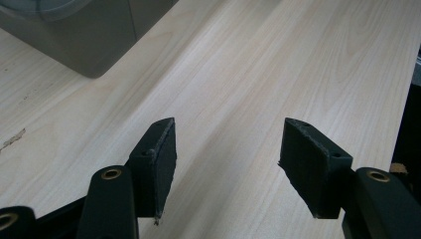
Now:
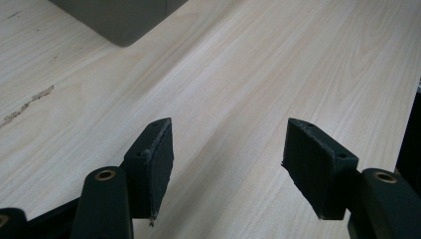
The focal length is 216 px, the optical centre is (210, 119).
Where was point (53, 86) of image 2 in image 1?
[24, 129]
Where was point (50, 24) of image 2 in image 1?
[18, 62]
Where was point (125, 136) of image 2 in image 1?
hidden
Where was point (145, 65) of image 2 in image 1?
[119, 95]
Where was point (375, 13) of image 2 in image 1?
[362, 8]
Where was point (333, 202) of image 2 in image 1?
on the gripper
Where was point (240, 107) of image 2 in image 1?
[220, 130]
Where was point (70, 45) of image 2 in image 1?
[40, 82]
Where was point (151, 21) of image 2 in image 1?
[121, 48]
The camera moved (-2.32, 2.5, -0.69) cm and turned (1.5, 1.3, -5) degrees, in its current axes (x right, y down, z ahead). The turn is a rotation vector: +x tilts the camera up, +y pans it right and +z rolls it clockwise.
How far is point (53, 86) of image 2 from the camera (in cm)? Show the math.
In image 1: (24, 129)
Lens distortion: small
Without the rotation = (24, 129) rotated by (-1.5, -1.3, 5) degrees = (15, 118)
Shift in x = 15 - 53 = -38 px
Pixels from centre = 15 - 210 = -195 px
Depth = (focal length × move right - pixels from centre × move ahead) / shift = (216 × (-2.32) - (-195) × (-0.69)) / (-38) = (-501.12 - 134.55) / (-38) = -635.67 / (-38) = 16.7 cm
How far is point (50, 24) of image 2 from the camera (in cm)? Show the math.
In image 1: (18, 62)
Lens distortion: small
Without the rotation = (18, 62) rotated by (-1.5, -1.3, 5) degrees = (16, 50)
Shift in x = 16 - 50 = -34 px
Pixels from centre = 16 - 210 = -194 px
Depth = (focal length × move right - pixels from centre × move ahead) / shift = (216 × (-2.32) - (-194) × (-0.69)) / (-34) = (-501.12 - 133.86) / (-34) = -634.98 / (-34) = 18.7 cm
